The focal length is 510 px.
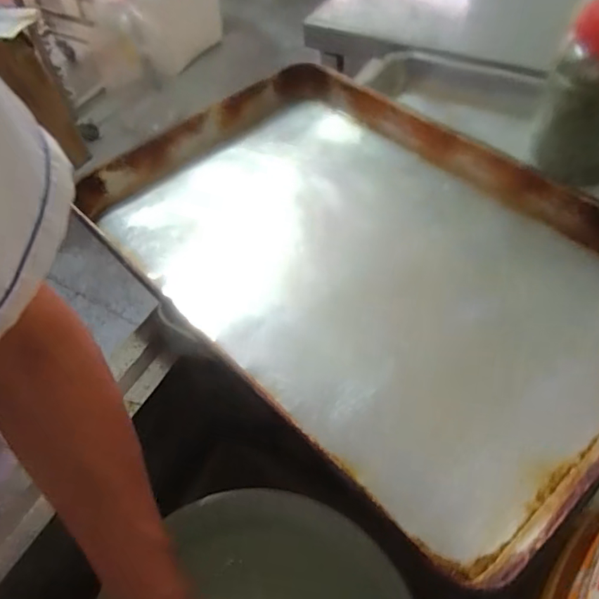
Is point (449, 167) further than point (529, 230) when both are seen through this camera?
Yes

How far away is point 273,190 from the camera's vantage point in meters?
0.670

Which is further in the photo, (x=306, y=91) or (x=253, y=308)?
(x=306, y=91)

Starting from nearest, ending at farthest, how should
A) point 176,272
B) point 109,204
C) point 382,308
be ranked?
point 382,308, point 176,272, point 109,204

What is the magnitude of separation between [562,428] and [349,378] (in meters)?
0.188

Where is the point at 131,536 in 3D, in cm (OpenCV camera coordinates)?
(-13.1, 18.4, 37.2)

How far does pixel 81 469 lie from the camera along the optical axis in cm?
36.1

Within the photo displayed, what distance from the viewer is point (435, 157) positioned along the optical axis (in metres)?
0.681

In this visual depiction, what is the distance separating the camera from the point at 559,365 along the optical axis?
478mm

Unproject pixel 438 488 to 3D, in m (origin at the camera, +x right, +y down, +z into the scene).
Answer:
(0.113, 0.155, 0.403)

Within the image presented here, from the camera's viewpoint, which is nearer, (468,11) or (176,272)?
(176,272)

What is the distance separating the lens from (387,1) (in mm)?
1121

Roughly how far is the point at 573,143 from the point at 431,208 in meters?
0.245

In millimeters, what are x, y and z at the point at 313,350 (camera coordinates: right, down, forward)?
(13, 52, 497)

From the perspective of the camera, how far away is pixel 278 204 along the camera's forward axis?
0.652 metres

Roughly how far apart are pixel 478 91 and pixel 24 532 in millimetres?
895

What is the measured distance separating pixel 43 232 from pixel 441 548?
359 millimetres

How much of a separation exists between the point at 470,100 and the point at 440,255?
42.9cm

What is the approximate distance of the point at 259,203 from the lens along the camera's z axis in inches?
25.71

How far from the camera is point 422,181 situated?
656mm

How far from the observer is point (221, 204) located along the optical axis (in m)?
0.653

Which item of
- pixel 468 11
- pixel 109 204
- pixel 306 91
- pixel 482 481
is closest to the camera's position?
pixel 482 481

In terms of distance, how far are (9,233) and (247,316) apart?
272mm
